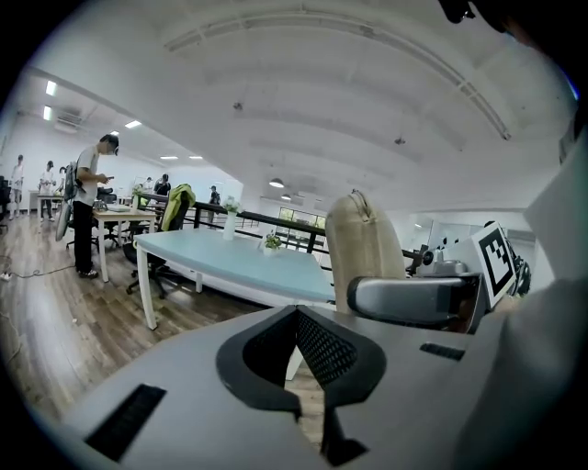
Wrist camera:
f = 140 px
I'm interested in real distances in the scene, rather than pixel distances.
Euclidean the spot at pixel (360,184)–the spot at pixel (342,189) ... 0.85 m.
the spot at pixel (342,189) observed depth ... 5.42 m.
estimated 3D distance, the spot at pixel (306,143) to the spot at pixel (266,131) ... 1.21 m.
